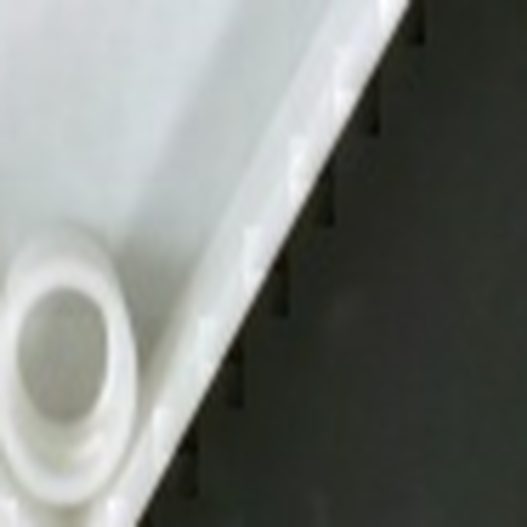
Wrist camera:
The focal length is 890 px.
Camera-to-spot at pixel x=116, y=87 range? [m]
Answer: 0.212
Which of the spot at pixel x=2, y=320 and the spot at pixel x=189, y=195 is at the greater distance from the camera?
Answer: spot at pixel x=189, y=195
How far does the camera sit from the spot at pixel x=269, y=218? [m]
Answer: 0.197
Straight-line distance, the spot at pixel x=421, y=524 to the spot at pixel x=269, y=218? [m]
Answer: 0.082
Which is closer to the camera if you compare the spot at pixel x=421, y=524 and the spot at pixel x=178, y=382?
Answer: spot at pixel x=178, y=382
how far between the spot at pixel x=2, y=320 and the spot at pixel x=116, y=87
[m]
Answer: 0.044
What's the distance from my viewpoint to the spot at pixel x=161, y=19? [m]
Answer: 0.213
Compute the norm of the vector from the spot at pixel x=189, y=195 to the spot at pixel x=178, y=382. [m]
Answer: 0.033
